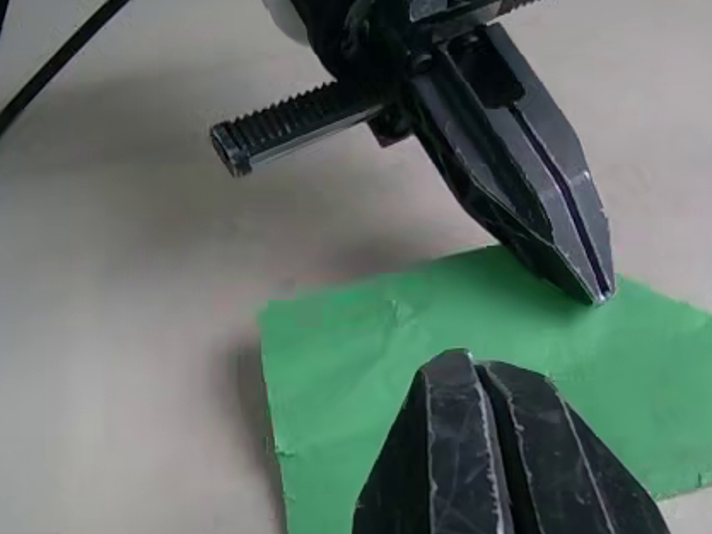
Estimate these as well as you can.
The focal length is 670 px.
For the surface at [364, 2] versus the surface at [542, 379], the deeper object is the surface at [364, 2].
The surface at [610, 488] sits 2.5 inches from the camera.
The picture puts the surface at [540, 499] at a depth of 2.4 inches.
The surface at [600, 466] sits 2.6 inches from the camera.
The direct distance between the surface at [364, 2] and the surface at [540, 499] works out to 5.1 inches.
As the crow flies, the surface at [542, 212] to the surface at [542, 379] is 3.1 inches.
From the lens, the surface at [542, 212] is about 6.0 inches away.
The surface at [123, 432] appears at a camera distance of 6.7 inches.
